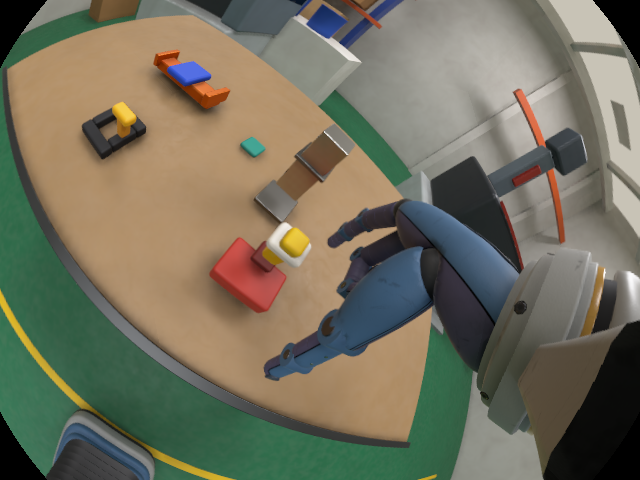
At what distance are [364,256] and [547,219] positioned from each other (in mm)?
5644

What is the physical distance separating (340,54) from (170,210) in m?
2.14

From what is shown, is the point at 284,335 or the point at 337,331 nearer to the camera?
the point at 337,331

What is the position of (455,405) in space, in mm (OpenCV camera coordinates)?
(1935, 2364, 2063)

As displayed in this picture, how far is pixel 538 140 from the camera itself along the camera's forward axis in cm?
183.2

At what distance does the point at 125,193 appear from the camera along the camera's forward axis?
0.26m

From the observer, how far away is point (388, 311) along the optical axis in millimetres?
83

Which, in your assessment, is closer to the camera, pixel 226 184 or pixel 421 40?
pixel 226 184

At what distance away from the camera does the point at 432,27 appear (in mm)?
1859

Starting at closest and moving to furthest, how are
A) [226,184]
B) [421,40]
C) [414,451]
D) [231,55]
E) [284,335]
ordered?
[284,335] < [226,184] < [231,55] < [414,451] < [421,40]

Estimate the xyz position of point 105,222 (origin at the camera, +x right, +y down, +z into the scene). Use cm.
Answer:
(-33.1, -2.7, 22.1)

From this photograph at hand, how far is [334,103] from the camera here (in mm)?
2883

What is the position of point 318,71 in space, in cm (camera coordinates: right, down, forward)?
(-1.5, -166.6, 172.0)

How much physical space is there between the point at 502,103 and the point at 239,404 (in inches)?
173.21

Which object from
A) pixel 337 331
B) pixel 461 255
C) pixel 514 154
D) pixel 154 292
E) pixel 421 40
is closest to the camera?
pixel 461 255

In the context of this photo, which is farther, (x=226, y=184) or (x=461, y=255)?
(x=226, y=184)

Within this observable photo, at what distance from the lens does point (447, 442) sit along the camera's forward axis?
1684 millimetres

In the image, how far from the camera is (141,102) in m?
0.31

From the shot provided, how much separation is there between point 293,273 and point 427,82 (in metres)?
3.79

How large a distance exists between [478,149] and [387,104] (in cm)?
179.7

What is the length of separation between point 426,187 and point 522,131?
267.6 centimetres

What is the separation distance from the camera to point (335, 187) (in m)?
0.61

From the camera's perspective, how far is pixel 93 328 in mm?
532
